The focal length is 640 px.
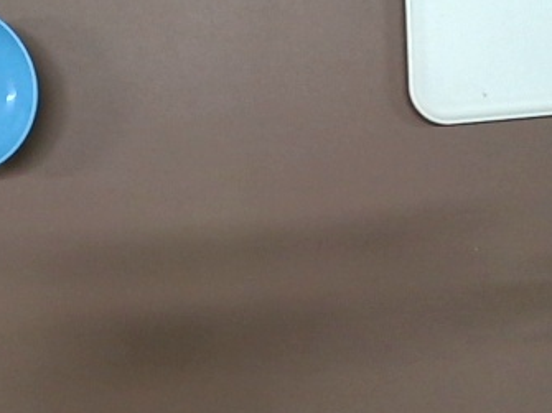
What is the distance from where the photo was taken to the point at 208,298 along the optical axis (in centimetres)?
56.2

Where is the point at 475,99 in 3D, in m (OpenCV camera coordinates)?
(0.166, -0.090, 0.564)

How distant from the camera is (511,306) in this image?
23.41 inches

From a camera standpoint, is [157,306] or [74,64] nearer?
[74,64]

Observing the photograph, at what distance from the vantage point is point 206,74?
1.758ft

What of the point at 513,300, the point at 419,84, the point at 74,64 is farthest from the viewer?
the point at 513,300

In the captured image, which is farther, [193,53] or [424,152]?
[424,152]

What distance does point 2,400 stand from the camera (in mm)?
554

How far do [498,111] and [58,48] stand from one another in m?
0.375

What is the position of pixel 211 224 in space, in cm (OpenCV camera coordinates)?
(-5.7, 1.6, 55.4)

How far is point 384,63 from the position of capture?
0.551 metres

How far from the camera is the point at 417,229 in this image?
1.886ft

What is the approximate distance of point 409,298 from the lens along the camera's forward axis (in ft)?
1.913

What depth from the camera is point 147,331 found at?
1.839 feet

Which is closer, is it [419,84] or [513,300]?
[419,84]

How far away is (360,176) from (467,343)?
181mm

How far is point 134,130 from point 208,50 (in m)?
0.092

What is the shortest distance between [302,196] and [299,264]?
0.060 m

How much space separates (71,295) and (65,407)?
10.7 cm

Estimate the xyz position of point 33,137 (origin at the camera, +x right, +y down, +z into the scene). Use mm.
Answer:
(-207, -59, 526)

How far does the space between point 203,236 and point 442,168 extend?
214 mm

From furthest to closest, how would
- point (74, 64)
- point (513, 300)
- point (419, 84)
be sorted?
point (513, 300)
point (419, 84)
point (74, 64)

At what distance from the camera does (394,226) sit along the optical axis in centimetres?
57.2
